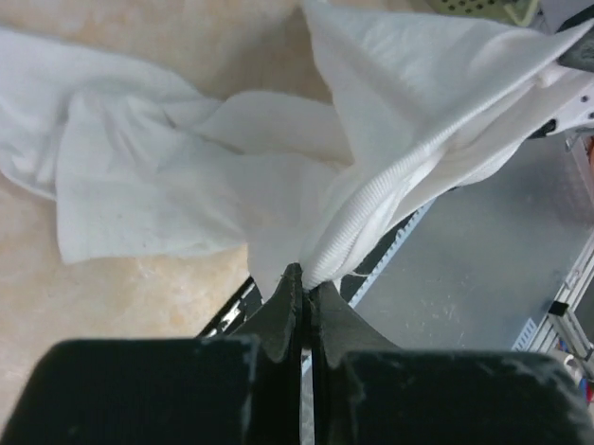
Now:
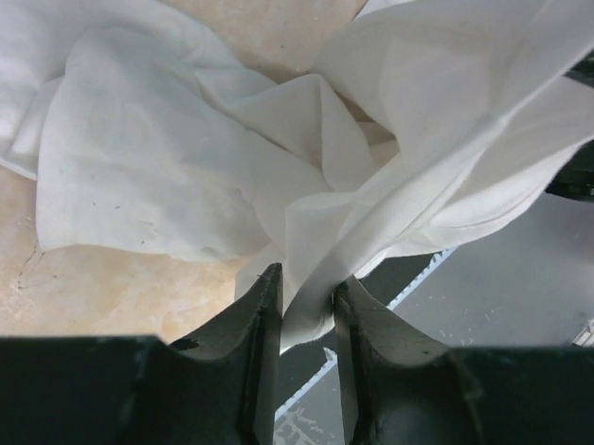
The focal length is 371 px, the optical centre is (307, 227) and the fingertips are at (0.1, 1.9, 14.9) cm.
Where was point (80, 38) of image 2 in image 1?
[74, 93]
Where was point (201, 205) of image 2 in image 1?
[186, 208]
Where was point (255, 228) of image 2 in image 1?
[234, 222]
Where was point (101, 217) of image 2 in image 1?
[108, 228]
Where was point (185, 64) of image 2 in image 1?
[155, 102]
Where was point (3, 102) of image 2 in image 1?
[26, 146]
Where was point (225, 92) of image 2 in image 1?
[187, 118]
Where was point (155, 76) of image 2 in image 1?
[133, 115]
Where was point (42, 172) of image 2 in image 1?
[59, 194]
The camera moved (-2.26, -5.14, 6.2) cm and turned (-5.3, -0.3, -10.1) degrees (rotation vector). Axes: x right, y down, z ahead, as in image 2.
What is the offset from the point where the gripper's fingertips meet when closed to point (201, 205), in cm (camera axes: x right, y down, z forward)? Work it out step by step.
Same point in image 1: (186, 208)
Lens distortion: small
Without the rotation = (186, 208) rotated by (5.3, 0.3, 10.1) degrees = (195, 152)
Parallax in y = 152 − 205 = -53 px
Pixels from centre = 152 − 227 = -75 px
Depth = (focal length × move down − pixels from centre × move ahead) ÷ parallax = (371 × (-5.14) − (-75) × 6.2) ÷ (-53) = (-1906.94 − (-465)) ÷ (-53) = -1441.94 ÷ (-53) = 27.2 cm
Right of the camera = (x − centre x) × depth ÷ focal length = (201 − 307) × 27.2 ÷ 371 = -7.8 cm
Down from the camera = (y − centre y) × depth ÷ focal length = (205 − 227) × 27.2 ÷ 371 = -1.6 cm
Offset = (right, down, depth) − fingertips = (-7.8, -1.6, 27.2) − (0.1, 1.9, 14.9) = (-7.9, -3.5, 12.3) cm
Between the fingers? no
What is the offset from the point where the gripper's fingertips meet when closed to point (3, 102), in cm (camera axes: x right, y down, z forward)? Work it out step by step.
Same point in image 1: (26, 146)
Lens distortion: small
Without the rotation = (26, 146) rotated by (5.3, 0.3, 10.1) degrees = (42, 60)
Parallax in y = 60 − 102 = -42 px
Pixels from centre = 60 − 227 = -167 px
Depth = (focal length × move down − pixels from centre × move ahead) ÷ parallax = (371 × (-5.14) − (-167) × 6.2) ÷ (-42) = (-1906.94 − (-1035.4)) ÷ (-42) = -871.54 ÷ (-42) = 20.8 cm
Right of the camera ≈ -17.3 cm
Down from the camera ≈ -7.1 cm
Offset = (right, down, depth) − fingertips = (-17.3, -7.1, 20.8) − (0.1, 1.9, 14.9) = (-17.4, -9.0, 5.9) cm
Between the fingers? no
